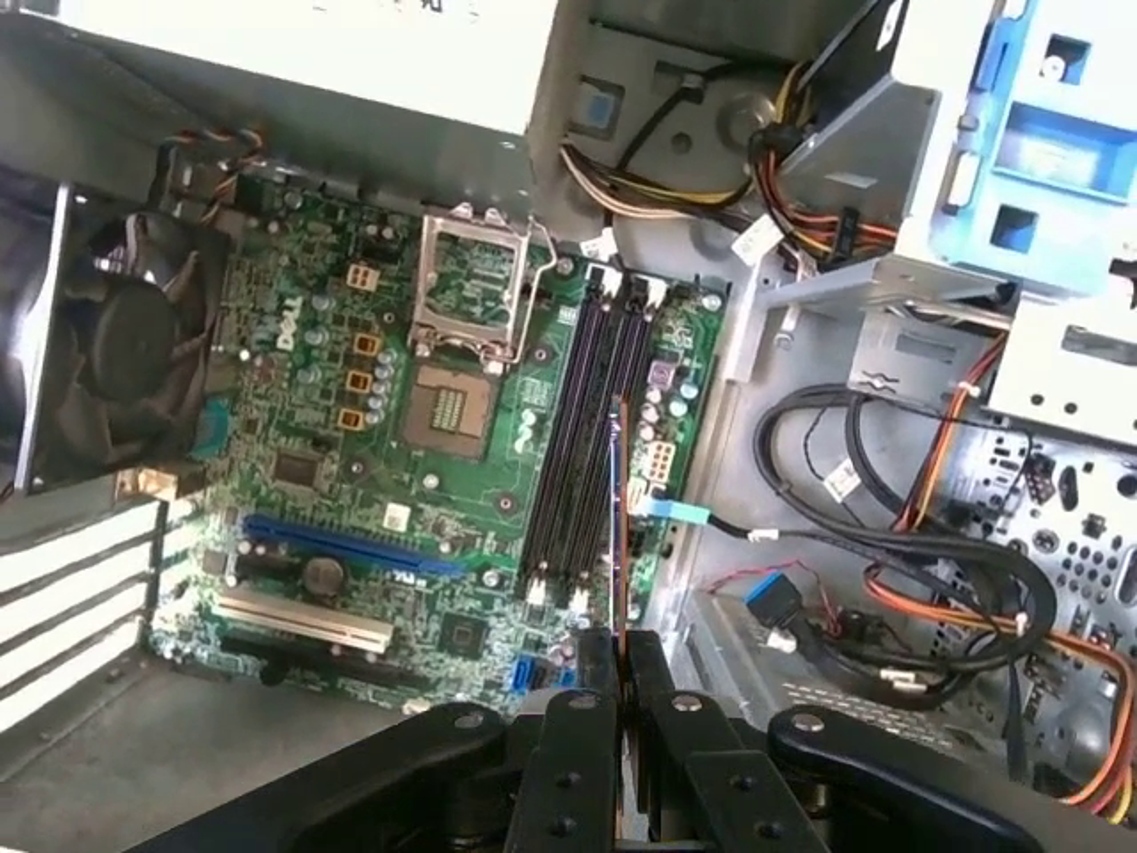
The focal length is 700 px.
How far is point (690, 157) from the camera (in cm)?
33.8
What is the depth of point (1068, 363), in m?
0.195
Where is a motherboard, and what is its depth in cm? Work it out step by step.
Location: (397, 532)
Edge pixels: (389, 706), (483, 219)
Span in the image = √((483 - 389)² + (706 - 219)²) = 496 px
Real span ≈ 24.7 cm
Distance = focal length × real span / span in the image = 700 × 24.7 / 496 = 34.9 cm
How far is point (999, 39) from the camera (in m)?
0.185
